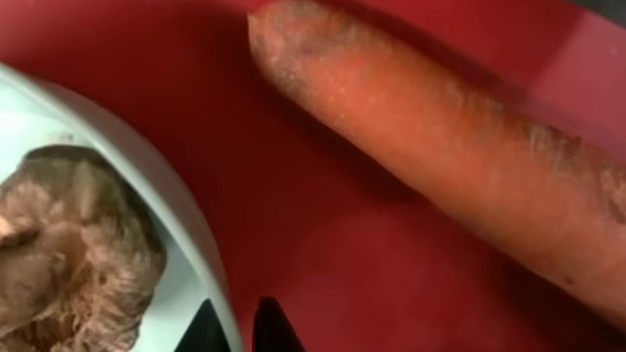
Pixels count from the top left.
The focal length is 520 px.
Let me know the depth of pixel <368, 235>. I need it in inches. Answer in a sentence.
In this image, the depth of pixel <368, 235> is roughly 4.7in.
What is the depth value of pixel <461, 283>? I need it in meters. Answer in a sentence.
The camera sees pixel <461, 283> at a depth of 0.125m.
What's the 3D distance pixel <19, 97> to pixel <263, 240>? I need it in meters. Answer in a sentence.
The segment joining pixel <19, 97> and pixel <263, 240> has a length of 0.060m.
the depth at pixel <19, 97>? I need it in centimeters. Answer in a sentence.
The z-distance from the camera to pixel <19, 97> is 9.6cm.
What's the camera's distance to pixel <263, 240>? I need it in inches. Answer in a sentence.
Relative to the camera, pixel <263, 240> sits at a depth of 4.6in.
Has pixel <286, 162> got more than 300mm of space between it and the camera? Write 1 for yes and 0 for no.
0
